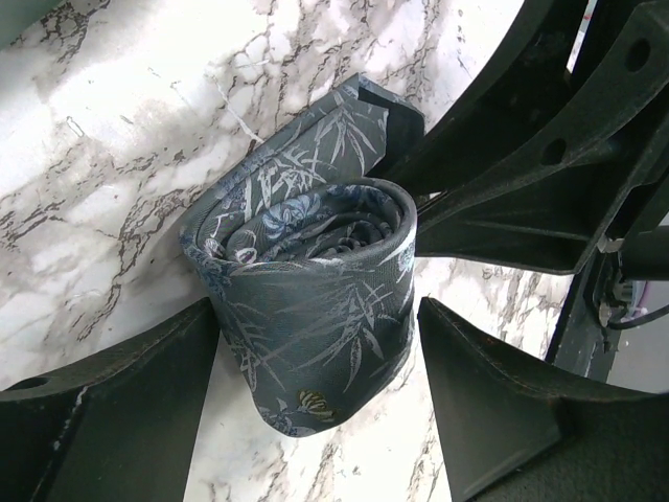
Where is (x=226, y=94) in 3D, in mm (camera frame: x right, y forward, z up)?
(-46, 169, 67)

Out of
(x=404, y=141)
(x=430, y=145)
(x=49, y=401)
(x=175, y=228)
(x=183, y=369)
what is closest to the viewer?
(x=49, y=401)

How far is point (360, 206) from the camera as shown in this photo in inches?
6.58

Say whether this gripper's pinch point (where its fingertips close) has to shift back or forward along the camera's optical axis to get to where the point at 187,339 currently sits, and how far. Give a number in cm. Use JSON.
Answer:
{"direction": "back", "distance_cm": 3.2}

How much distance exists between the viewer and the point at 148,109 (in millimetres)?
148

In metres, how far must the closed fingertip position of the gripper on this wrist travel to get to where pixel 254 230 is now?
0.04

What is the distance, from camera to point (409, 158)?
19.2 centimetres

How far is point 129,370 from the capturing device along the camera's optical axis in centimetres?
8.5

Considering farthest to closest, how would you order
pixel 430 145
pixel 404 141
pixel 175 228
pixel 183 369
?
pixel 404 141
pixel 430 145
pixel 175 228
pixel 183 369

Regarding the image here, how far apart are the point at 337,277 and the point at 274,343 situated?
0.099 feet

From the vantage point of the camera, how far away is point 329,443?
0.659 ft

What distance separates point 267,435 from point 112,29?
16.8 centimetres

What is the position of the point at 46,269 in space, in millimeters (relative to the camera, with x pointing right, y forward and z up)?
(-92, 127, -4)

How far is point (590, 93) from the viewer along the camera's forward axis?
0.12 m

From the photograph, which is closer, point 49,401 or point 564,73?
point 49,401

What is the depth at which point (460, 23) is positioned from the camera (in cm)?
28.4

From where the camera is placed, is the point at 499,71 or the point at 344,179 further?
the point at 344,179

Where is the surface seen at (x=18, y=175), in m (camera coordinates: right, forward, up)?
(-0.097, 0.123, 0.025)

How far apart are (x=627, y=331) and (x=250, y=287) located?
0.56 m

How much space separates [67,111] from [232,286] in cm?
8.2

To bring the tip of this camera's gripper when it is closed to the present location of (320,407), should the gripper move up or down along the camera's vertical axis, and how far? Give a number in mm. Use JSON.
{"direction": "down", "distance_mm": 32}

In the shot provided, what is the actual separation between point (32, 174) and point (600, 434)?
15.5 centimetres

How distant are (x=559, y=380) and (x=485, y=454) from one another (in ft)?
0.07

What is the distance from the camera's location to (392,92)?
0.22 metres

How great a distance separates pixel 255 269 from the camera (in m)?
0.11

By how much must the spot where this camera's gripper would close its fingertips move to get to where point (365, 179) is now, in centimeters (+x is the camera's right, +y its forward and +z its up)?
(1.8, 2.2, 5.1)
